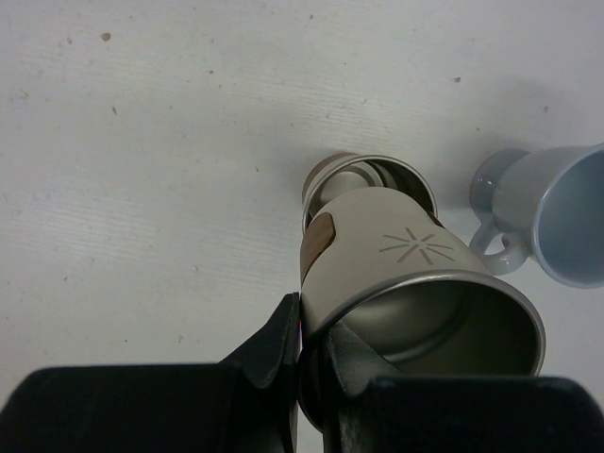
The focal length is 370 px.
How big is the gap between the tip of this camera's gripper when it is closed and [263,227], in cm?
15.0

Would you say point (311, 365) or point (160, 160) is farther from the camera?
point (160, 160)

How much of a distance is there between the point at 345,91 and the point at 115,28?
159 mm

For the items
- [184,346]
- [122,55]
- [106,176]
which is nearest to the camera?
[122,55]

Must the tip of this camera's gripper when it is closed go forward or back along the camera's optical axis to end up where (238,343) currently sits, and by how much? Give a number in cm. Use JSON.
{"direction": "back", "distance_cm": 6.9}

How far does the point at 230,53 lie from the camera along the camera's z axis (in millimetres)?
252

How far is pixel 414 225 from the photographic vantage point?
0.440ft

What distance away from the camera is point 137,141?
0.869 ft

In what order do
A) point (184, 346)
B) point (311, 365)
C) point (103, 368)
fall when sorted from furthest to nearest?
point (184, 346)
point (311, 365)
point (103, 368)

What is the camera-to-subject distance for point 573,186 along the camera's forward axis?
0.742ft

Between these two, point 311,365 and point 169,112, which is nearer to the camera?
point 311,365

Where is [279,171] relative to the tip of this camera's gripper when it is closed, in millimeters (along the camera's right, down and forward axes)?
(-21, -64, 131)

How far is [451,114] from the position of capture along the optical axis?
278mm

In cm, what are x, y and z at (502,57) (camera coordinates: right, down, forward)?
(14.1, -12.8, 26.9)

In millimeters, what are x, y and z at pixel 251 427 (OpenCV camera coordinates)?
(-7, 24, 46)

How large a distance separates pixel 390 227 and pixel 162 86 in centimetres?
20.5

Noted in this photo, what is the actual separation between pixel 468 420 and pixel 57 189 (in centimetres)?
31.5

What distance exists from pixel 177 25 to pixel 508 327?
0.260 metres

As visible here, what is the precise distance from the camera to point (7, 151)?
0.851 feet

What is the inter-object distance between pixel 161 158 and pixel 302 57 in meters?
0.124

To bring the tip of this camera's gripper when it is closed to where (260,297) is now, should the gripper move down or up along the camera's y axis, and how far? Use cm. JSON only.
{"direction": "down", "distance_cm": 3.7}

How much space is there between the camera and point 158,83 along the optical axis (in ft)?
0.834

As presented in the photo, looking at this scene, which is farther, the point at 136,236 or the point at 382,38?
the point at 136,236

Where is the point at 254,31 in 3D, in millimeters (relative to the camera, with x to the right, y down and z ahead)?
(-37, -136, 250)

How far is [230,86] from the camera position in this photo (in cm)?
25.9

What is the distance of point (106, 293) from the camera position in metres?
0.299

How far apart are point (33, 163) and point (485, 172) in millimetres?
335
